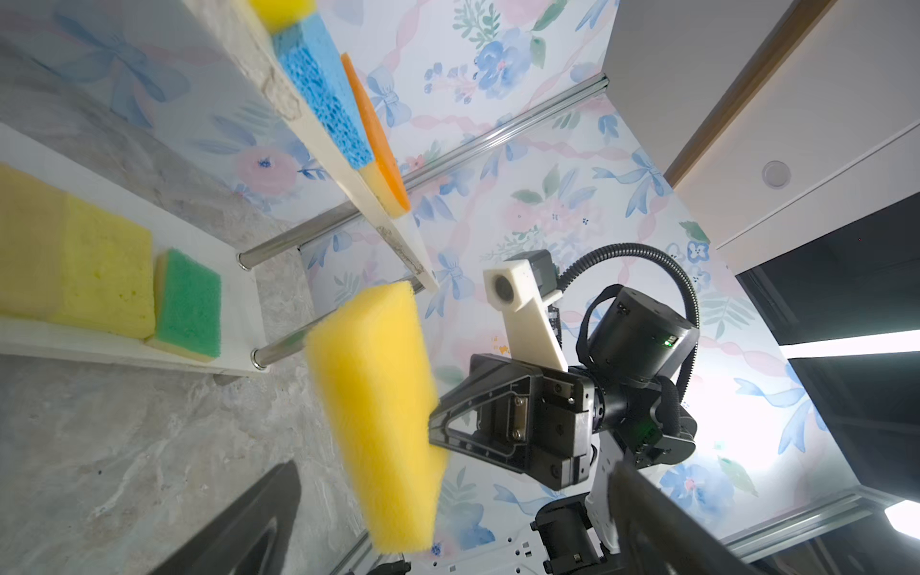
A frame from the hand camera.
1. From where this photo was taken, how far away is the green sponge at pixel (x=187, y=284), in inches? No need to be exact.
15 inches
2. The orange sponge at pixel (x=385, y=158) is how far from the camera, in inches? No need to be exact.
9 inches
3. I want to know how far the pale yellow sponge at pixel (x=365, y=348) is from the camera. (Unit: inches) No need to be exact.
5 inches
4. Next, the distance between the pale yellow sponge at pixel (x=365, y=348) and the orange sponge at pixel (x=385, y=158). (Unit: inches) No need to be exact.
6 inches
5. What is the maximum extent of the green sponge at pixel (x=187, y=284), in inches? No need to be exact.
4 inches
